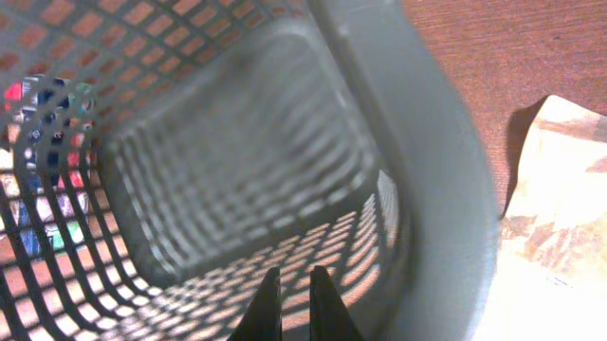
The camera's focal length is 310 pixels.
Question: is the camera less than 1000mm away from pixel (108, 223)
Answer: Yes.

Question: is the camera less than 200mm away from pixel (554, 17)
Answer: No.

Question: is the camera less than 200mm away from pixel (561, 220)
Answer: No.

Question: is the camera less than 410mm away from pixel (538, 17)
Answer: Yes.

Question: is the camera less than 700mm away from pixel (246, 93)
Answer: Yes.

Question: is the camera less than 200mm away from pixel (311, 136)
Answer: No.

